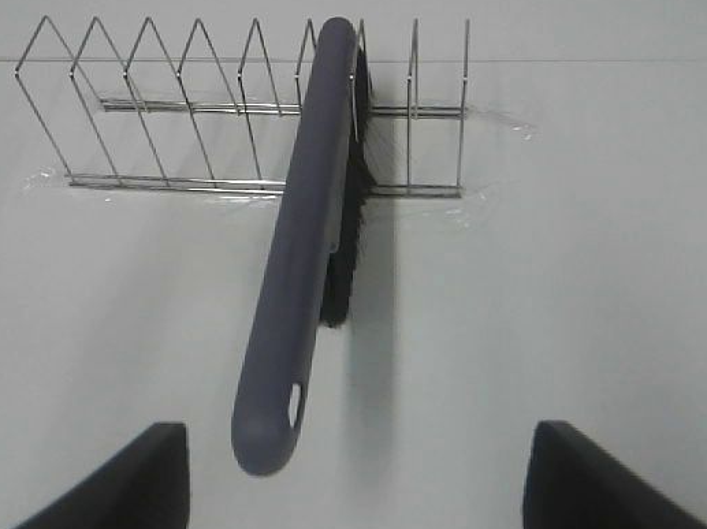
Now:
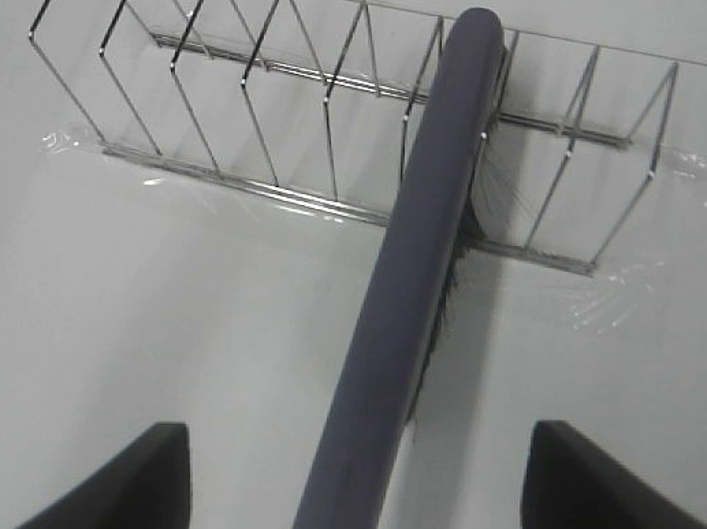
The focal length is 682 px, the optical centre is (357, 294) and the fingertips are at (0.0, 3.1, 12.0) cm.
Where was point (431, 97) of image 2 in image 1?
[313, 66]
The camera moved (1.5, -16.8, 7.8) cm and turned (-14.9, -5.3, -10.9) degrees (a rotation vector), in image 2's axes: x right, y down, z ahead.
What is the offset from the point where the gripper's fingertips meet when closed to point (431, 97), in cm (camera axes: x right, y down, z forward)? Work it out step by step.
Same point in image 1: (313, 66)
Lens distortion: small
With the camera's turn undone = (313, 66) rotated by (14.9, 5.3, 10.9) degrees = (443, -154)
Parallax in y = -154 - 97 = -251 px
Pixels from centre = -154 - 294 = -448 px
Depth = (focal length * move down - pixels from centre * move ahead) / parallax = (682 * (-16.8) - (-448) * 7.8) / (-251) = (-11457.6 - (-3494.4)) / (-251) = -7963.2 / (-251) = 31.7 cm
Right of the camera = (x - centre x) * depth / focal length = (431 - 357) * 31.7 / 682 = 3.4 cm
Down from the camera = (y - centre y) * depth / focal length = (97 - 294) * 31.7 / 682 = -9.2 cm
From the fingertips = (right, down, depth) - fingertips = (3.4, -9.2, 31.7) - (0.0, 3.1, 12.0) = (3.4, -12.3, 19.7) cm
Would closing now pinch that exact spot? no
